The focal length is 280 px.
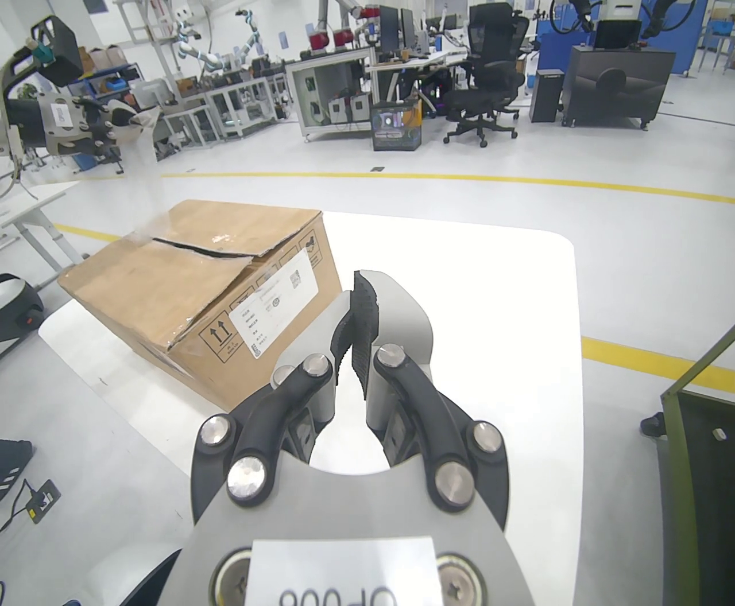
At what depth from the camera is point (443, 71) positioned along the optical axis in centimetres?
316.3

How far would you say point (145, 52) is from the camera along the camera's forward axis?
4.232 metres

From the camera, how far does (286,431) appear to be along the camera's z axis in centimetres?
7.2

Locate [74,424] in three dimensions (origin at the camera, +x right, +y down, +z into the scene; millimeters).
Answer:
(-1154, 524, 1075)

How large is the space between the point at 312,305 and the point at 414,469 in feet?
1.068

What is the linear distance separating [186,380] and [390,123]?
304.5 cm

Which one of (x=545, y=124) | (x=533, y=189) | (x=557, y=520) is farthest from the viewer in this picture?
(x=545, y=124)

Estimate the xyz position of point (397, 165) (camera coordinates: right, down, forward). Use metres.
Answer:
(0.386, -1.209, 2.494)

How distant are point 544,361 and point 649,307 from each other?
1.212 metres

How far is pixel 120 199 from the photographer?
306.8 cm

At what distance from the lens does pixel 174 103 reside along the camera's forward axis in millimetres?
4161

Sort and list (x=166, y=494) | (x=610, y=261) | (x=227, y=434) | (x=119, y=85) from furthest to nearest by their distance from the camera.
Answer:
(x=119, y=85), (x=610, y=261), (x=166, y=494), (x=227, y=434)

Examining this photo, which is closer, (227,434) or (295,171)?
(227,434)

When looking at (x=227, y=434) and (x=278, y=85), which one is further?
(x=278, y=85)

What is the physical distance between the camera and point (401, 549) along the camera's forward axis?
4.9 centimetres

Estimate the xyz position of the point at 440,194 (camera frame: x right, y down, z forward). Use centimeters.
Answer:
(62.2, -75.6, 199.4)

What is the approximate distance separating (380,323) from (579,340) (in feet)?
1.229

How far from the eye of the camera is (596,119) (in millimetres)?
2486

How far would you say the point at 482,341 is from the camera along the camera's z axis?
366 millimetres

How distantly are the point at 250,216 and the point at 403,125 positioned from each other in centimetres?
284.9

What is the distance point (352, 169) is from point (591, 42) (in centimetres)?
285.0

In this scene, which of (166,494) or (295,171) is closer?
(166,494)

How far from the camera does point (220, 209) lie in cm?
42.4
